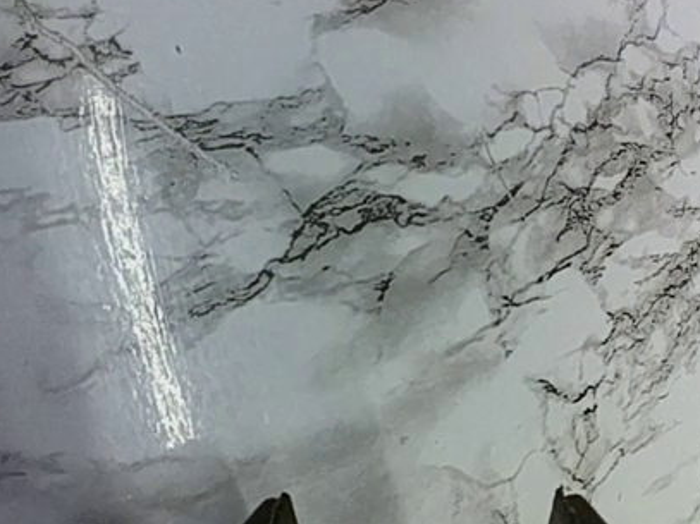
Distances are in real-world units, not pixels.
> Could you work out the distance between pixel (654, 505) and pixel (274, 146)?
Around 183 millimetres.
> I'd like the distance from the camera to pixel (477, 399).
Around 152 millimetres.
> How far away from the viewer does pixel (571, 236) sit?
Around 178 millimetres.
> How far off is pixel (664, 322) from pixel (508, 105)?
Around 103 millimetres.
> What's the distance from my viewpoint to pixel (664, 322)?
Around 196 millimetres.
